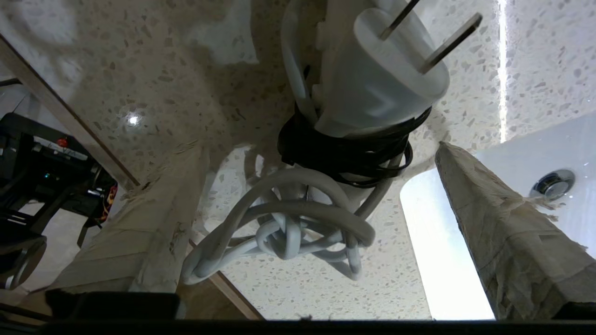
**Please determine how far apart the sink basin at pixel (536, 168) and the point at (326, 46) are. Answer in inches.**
Best guess: 6.9 inches.

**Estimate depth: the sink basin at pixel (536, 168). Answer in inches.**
About 7.7 inches.

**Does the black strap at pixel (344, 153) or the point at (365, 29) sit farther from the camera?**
Looks like the black strap at pixel (344, 153).

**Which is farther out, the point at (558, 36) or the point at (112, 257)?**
The point at (558, 36) is the more distant one.

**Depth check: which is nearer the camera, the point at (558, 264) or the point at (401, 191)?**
The point at (558, 264) is the nearer one.

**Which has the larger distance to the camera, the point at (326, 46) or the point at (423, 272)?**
That's the point at (423, 272).

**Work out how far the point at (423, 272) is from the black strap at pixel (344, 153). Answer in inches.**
Around 7.0 inches.

